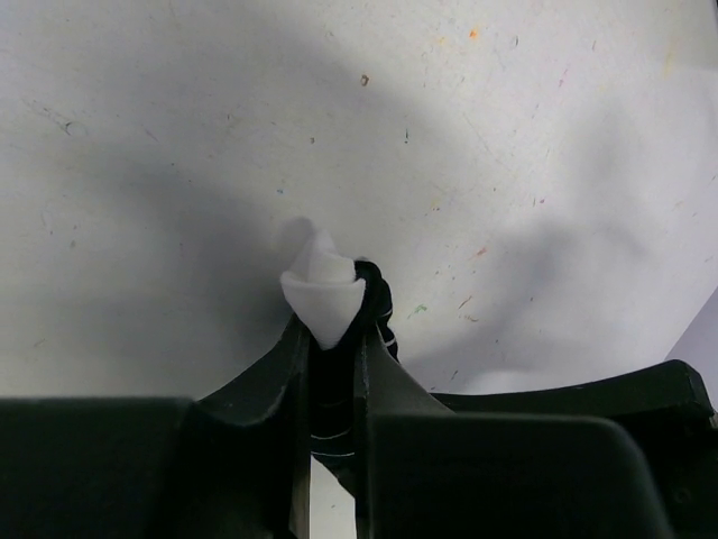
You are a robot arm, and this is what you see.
What distance is there between the surface at (588, 160) and the surface at (137, 98)?
a) 2.3 inches
b) 8.0 inches
c) 4.3 inches
-> b
Is the distance from the camera to the surface at (588, 160) greater than the distance to the surface at (137, 98)?
a) Yes
b) No
-> a
Could you tell me how far apart the surface at (184, 182) and the surface at (86, 193) really are?
a) 0.9 inches
b) 1.3 inches
-> a
Which is nearest the camera out of the surface at (184, 182) and the surface at (145, 21)?
a) the surface at (145, 21)
b) the surface at (184, 182)
-> a
